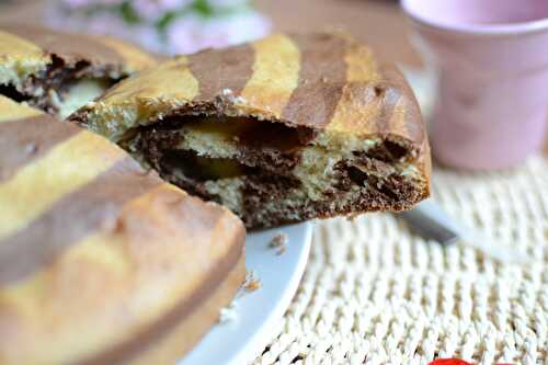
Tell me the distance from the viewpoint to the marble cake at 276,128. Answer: I'd say 30.3 cm.
